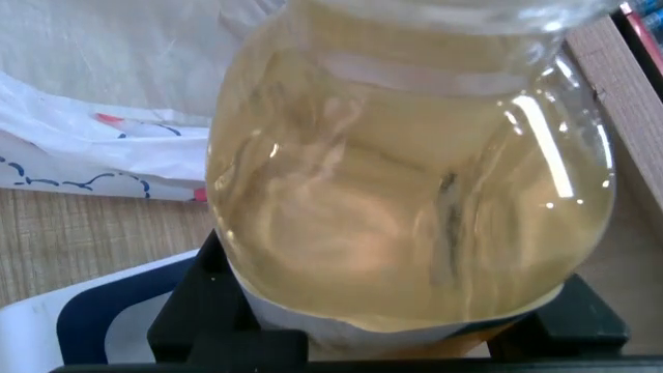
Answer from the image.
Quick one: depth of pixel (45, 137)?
I'd say 15.6 cm.
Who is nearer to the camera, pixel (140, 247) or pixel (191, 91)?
I'd say pixel (140, 247).
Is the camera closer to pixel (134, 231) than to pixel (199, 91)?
Yes.
